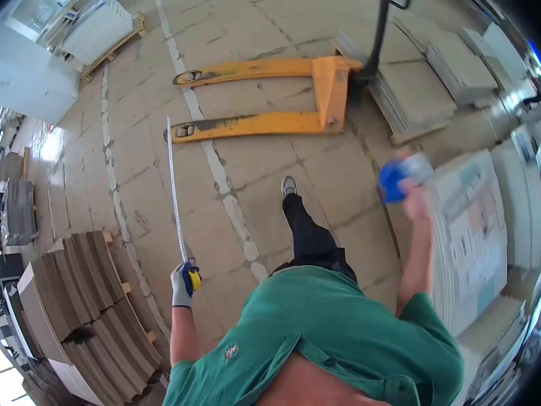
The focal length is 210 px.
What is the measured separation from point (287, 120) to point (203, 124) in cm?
56.9

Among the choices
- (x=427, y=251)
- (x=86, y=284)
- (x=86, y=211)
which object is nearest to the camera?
(x=427, y=251)

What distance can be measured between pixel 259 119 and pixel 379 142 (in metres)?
0.837

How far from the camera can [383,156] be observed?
50.79 inches

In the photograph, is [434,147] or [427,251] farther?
[434,147]

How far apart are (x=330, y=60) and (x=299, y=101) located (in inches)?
16.72

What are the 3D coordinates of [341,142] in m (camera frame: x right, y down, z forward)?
(0.471, -0.399, 1.284)

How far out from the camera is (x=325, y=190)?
4.336ft

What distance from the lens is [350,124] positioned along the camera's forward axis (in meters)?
1.298

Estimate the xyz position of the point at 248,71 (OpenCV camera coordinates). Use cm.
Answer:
(-14.6, -97.8, 133.0)

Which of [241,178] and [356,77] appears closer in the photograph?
[356,77]

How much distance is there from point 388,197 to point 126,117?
194.5 cm

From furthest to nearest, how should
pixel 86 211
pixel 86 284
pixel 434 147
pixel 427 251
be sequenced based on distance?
pixel 86 211, pixel 434 147, pixel 86 284, pixel 427 251

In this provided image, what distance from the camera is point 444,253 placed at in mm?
824

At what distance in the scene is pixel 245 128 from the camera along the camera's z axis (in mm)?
1297

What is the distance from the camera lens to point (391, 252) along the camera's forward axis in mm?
1207

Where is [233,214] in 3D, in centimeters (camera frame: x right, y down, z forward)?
(-24.0, 7.4, 134.7)

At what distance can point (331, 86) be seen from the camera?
103.5 cm

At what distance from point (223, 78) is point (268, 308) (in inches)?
61.21

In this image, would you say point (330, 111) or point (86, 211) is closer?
point (330, 111)

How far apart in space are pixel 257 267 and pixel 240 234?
0.794ft

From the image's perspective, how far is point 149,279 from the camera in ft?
4.411

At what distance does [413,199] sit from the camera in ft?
1.192
